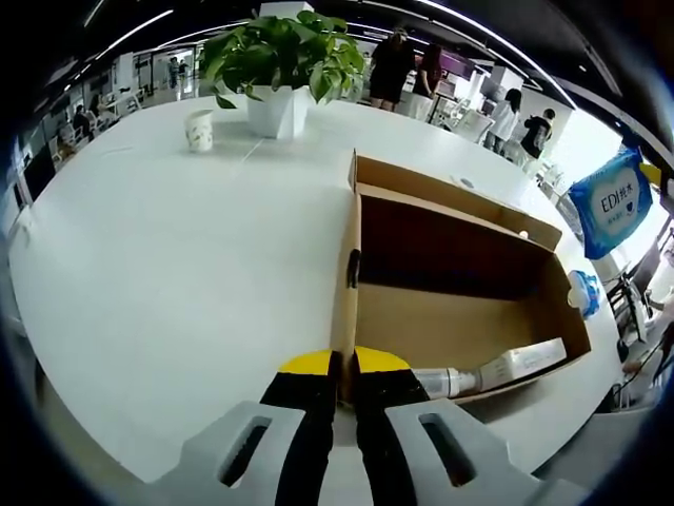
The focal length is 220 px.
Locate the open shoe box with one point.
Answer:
(453, 276)

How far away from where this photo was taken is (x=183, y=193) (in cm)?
28.0

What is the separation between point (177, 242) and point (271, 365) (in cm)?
19.1

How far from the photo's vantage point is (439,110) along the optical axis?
9.875 ft

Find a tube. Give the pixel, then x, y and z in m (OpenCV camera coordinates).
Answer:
(435, 383), at (0.073, 0.107, 0.143)

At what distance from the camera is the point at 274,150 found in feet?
1.33

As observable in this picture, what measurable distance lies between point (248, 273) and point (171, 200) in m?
0.21

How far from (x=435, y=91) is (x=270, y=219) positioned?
2.99 meters

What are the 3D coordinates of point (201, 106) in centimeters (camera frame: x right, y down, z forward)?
(-59.5, -59.3, 63.4)

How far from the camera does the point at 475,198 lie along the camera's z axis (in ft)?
1.10

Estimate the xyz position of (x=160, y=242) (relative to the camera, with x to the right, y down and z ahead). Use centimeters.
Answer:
(-23.8, -0.9, 21.4)

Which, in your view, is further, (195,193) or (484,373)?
(195,193)

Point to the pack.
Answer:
(616, 201)

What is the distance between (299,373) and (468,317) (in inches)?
8.07

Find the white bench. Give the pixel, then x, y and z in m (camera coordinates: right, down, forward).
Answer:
(169, 264), at (-0.206, 0.017, 0.200)

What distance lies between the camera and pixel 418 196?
13.39 inches

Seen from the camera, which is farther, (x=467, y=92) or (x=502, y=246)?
(x=467, y=92)

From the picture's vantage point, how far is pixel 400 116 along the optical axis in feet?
2.80

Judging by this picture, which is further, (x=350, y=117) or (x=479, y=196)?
(x=350, y=117)

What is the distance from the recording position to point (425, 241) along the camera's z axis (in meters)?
0.20

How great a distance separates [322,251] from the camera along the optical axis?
256mm
